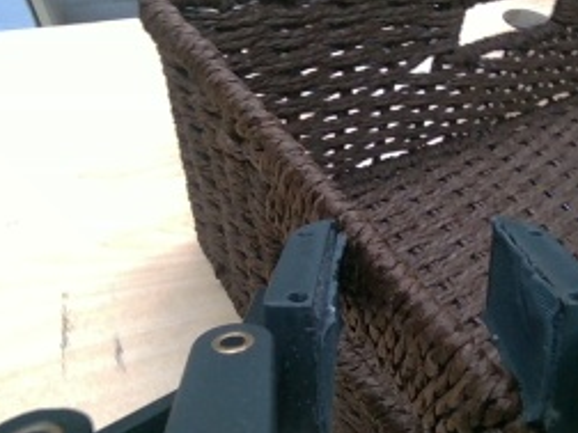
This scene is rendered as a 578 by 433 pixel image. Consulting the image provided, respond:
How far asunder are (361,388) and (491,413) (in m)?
0.045

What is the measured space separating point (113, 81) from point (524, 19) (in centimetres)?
34.8

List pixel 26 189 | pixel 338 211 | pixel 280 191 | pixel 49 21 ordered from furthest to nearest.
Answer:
pixel 49 21, pixel 26 189, pixel 280 191, pixel 338 211

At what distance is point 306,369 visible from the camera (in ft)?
0.245

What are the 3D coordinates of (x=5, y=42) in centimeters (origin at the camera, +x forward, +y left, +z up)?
(39.3, 20.1, 12.5)

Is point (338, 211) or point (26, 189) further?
point (26, 189)

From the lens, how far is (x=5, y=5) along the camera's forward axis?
1309 mm

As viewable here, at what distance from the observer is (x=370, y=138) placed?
0.254 metres

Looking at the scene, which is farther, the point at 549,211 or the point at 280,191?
the point at 549,211

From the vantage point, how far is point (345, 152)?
25.2cm

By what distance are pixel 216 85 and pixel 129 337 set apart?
13.0 centimetres

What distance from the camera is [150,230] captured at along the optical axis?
0.266m

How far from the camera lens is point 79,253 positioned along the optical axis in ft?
0.841

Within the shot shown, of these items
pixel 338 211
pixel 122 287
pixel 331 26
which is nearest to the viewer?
pixel 338 211

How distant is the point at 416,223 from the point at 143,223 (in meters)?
0.140

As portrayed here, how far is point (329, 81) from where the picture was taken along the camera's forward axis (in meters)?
0.227

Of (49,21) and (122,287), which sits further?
(49,21)

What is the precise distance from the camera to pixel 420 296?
8.3cm

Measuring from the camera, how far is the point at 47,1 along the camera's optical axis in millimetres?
1403

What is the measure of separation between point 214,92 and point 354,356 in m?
0.081

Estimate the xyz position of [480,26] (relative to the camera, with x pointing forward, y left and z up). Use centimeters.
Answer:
(42.4, -17.0, 16.9)

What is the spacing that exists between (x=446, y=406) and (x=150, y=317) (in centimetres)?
17.4

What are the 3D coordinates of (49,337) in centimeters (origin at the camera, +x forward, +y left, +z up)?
(22.5, 10.0, -5.2)
